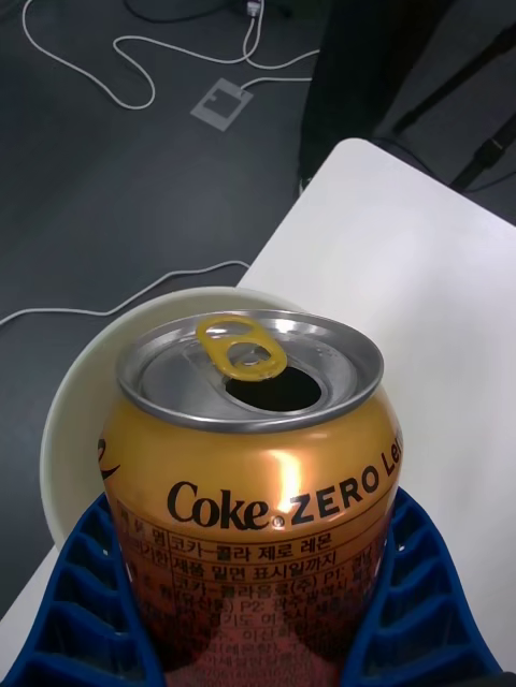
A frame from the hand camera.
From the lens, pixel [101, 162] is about 5.0 feet away.
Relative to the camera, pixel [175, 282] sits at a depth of 4.5 feet.
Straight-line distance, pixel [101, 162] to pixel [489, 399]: 4.9 feet.
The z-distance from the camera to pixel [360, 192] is 2.1 feet.
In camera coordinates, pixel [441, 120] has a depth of 5.8 feet.
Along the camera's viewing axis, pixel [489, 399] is 1.8 feet out.
